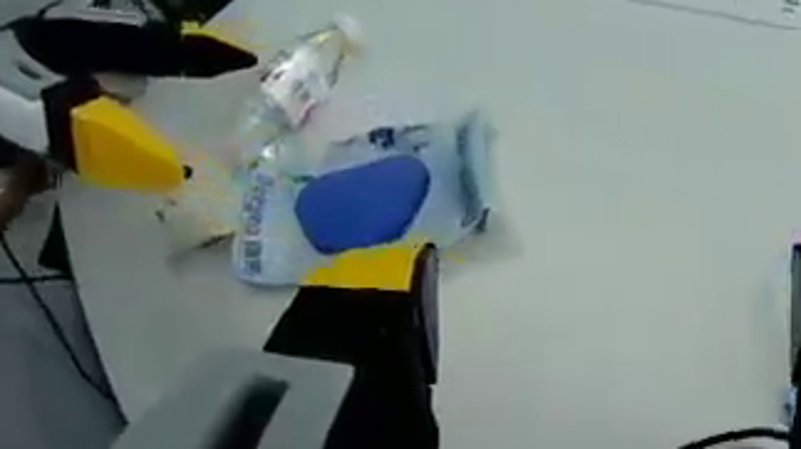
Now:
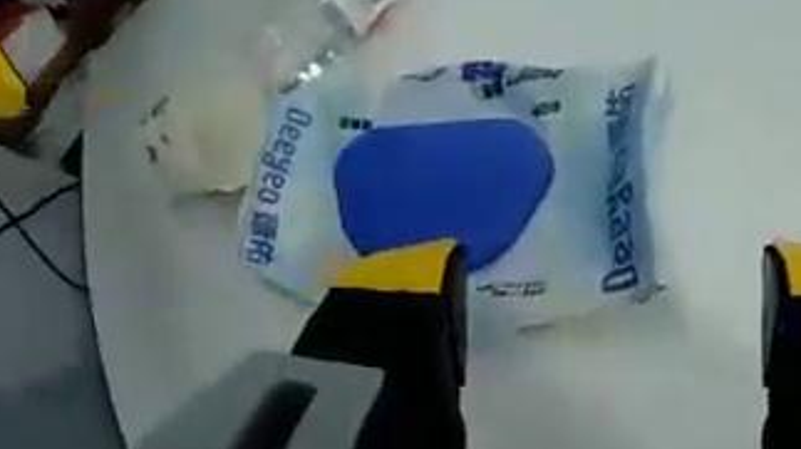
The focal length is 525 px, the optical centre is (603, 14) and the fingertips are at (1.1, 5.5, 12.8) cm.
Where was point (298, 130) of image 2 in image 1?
[265, 188]
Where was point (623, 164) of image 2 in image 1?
[466, 161]
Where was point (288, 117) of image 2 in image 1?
[258, 181]
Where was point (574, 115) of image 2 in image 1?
[438, 146]
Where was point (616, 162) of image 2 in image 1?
[463, 162]
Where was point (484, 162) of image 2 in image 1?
[389, 183]
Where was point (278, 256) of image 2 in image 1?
[267, 268]
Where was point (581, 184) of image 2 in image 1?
[446, 181]
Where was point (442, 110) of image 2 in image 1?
[359, 158]
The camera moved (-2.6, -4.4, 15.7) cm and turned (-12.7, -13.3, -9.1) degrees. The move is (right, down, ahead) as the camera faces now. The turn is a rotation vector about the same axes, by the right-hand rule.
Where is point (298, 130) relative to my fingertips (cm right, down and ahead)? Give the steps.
Match in image 1: (265, 188)
Lens distortion: too large to triangulate
Depth by eye ≈ 24.0 cm
Right of the camera ≈ -16.2 cm
Down from the camera ≈ 6.2 cm
Offset = (right, down, depth) - fingertips = (-16.2, 6.2, 24.0) - (1.1, 5.5, 12.8) = (-17.3, 0.7, 11.2) cm
Is that point where the fingertips would close? no
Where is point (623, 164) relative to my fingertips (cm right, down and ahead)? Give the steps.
Match in image 1: (466, 161)
Lens distortion: small
Corrected for the turn = (466, 161) rotated by (12.7, 13.3, 9.1) degrees = (582, 26)
Disparity in y = 26 - 164 = -138 px
Pixels from centre = 26 - 14 = 12 px
Depth = (focal length · move down - pixels from centre · move ahead) / disparity = (525 · (-4.4) - 12 · 15.7) / (-138) = (-2310 - 188.4) / (-138) = -2498.4 / (-138) = 18.1 cm
Right of the camera ≈ 0.7 cm
Down from the camera ≈ 5.4 cm
Offset = (right, down, depth) - fingertips = (0.7, 5.4, 18.1) - (1.1, 5.5, 12.8) = (-0.4, -0.1, 5.3) cm
Is that point where the fingertips would close? no
